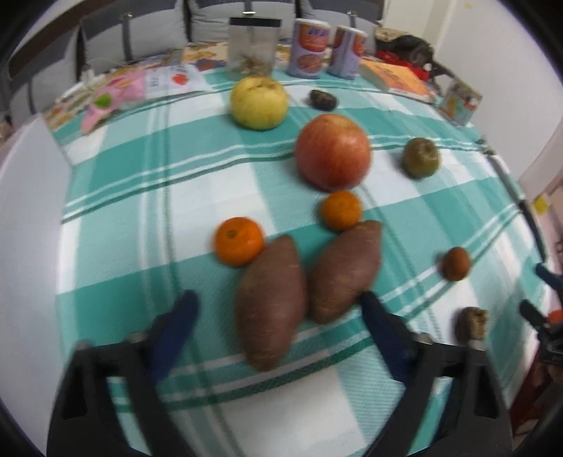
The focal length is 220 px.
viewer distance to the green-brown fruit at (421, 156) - 18.7cm
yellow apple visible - Yes
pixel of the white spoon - Not in this picture
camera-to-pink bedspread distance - No pink bedspread visible
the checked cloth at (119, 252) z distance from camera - 13.8cm
